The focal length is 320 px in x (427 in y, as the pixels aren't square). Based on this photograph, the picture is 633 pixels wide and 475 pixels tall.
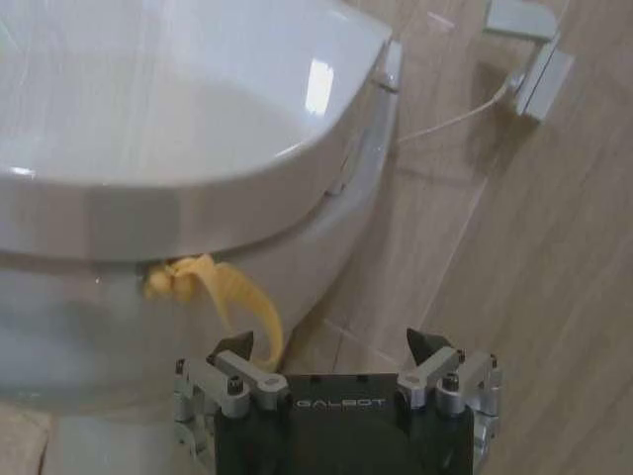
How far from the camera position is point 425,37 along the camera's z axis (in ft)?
2.252

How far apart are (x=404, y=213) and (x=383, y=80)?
25.0 centimetres

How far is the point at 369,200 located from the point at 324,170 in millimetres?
260

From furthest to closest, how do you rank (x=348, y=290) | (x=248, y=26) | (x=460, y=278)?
(x=348, y=290), (x=460, y=278), (x=248, y=26)

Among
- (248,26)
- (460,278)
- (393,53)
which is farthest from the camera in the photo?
(460,278)

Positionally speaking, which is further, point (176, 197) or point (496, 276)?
point (496, 276)

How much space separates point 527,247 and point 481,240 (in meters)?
0.157

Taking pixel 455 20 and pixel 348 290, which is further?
pixel 348 290

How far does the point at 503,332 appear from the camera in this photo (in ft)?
1.526

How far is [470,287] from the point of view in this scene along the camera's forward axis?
0.599m

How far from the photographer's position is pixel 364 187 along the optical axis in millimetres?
547

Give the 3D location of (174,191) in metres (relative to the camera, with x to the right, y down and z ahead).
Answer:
(-0.080, -0.021, 0.173)

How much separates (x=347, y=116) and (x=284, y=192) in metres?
0.129

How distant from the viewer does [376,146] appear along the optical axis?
58.9 centimetres

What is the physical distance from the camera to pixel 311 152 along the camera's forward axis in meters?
0.276

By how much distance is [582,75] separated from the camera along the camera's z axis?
0.479 m

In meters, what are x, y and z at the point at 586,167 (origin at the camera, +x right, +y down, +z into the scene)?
(0.344, -0.073, 0.409)

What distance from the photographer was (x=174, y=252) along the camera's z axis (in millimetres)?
189

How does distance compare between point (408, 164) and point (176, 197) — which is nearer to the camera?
point (176, 197)

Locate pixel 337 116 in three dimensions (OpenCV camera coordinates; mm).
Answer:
(18, -98, 328)

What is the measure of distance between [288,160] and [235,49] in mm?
209

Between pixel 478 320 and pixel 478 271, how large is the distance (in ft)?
0.296

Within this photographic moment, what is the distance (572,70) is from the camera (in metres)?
0.512
